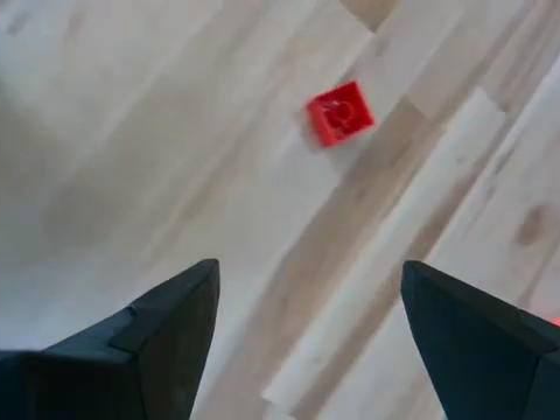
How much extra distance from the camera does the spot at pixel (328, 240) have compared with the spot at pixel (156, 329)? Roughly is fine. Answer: approx. 19 cm
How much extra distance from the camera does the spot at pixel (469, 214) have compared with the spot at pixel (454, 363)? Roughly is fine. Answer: approx. 21 cm
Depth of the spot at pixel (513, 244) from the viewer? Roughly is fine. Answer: approx. 30 cm
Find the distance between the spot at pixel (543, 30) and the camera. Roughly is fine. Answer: approx. 30 cm
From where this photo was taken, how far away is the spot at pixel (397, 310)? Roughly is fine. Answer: approx. 27 cm
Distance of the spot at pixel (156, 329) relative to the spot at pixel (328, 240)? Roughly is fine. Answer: approx. 20 cm
